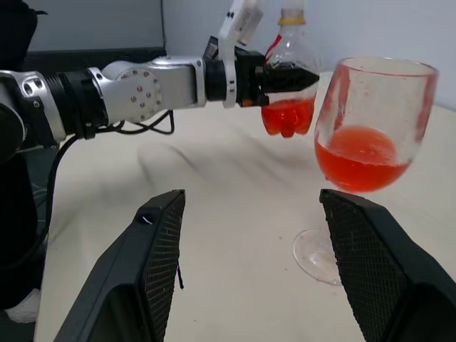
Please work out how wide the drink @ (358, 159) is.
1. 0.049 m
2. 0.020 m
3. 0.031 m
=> 1
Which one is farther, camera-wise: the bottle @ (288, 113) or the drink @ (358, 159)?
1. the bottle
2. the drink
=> 1
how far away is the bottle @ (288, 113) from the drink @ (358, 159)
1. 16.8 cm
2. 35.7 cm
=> 1
